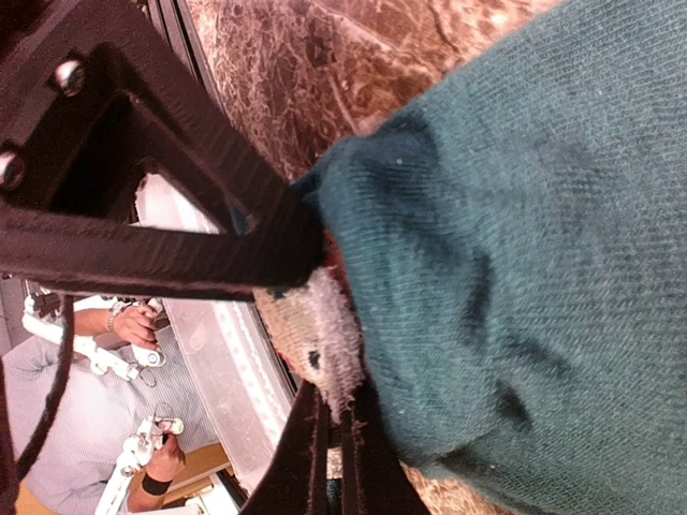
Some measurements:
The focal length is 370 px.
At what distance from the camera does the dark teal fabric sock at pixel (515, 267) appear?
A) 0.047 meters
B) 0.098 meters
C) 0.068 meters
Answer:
A
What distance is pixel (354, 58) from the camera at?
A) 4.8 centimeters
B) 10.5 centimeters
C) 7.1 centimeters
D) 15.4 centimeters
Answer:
C
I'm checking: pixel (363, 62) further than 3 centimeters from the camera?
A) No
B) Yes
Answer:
B
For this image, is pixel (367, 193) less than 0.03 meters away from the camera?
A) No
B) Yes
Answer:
A
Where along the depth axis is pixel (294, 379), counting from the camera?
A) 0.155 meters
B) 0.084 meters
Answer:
A
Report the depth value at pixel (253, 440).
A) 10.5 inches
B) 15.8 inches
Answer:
A
